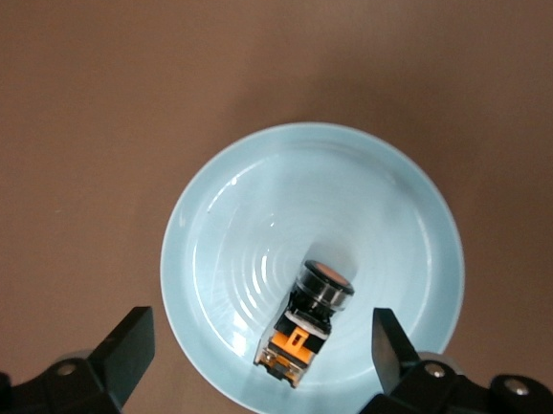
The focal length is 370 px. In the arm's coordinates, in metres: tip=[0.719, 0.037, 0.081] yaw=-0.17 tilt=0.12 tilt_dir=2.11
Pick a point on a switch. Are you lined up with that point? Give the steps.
Switch: pixel (308, 322)
Going straight down, the gripper lands at: (281, 284)
Error right in the picture ≈ 0.018 m
Error up in the picture ≈ -0.015 m
Picture right, in the arm's axes = (cos(yaw), sin(yaw)) = (cos(-0.17), sin(-0.17)) = (0.986, -0.169)
Picture up, in the arm's axes = (-sin(yaw), cos(yaw)) = (0.169, 0.986)
Move = error right × picture right + error up × picture up = 0.018 × (0.986, -0.169) + (-0.015) × (0.169, 0.986) = (0.015, -0.018) m
Target = tip + move = (0.719, 0.037) + (0.015, -0.018) = (0.734, 0.019) m
Distance to move = √(0.015² + (-0.018)²) = 0.023 m
Lined up (within 0.02 m)? 0.023 ≥ 0.02, so no
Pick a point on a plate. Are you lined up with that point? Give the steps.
Plate: pixel (266, 204)
Going straight down, the gripper lands at: (281, 284)
Error right in the picture ≈ -0.008 m
Error up in the picture ≈ 0.052 m
Picture right, in the arm's axes = (cos(yaw), sin(yaw)) = (cos(-0.17), sin(-0.17)) = (0.986, -0.169)
Picture up, in the arm's axes = (-sin(yaw), cos(yaw)) = (0.169, 0.986)
Move = error right × picture right + error up × picture up = -0.008 × (0.986, -0.169) + 0.052 × (0.169, 0.986) = (0.001, 0.053) m
Target = tip + move = (0.719, 0.037) + (0.001, 0.053) = (0.720, 0.090) m
Distance to move = √(0.001² + 0.053²) = 0.053 m
Lined up (within 0.02 m)? 0.053 ≥ 0.02, so no
